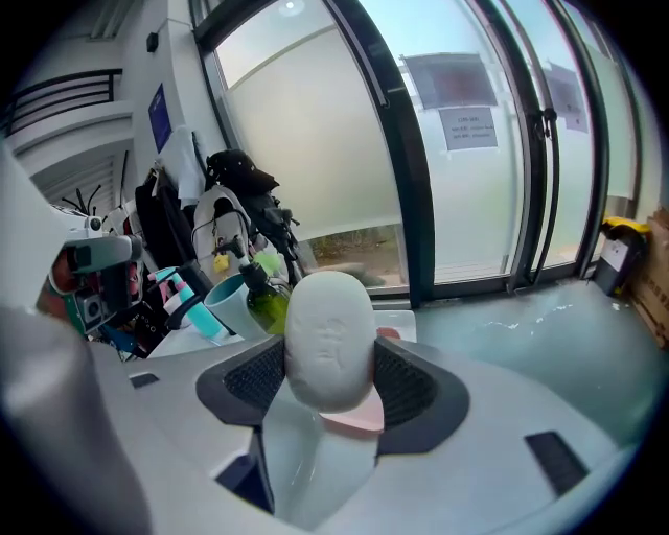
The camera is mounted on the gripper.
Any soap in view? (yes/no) yes
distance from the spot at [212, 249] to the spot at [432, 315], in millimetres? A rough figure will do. 1318
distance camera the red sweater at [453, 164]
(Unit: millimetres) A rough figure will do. no red sweater in view
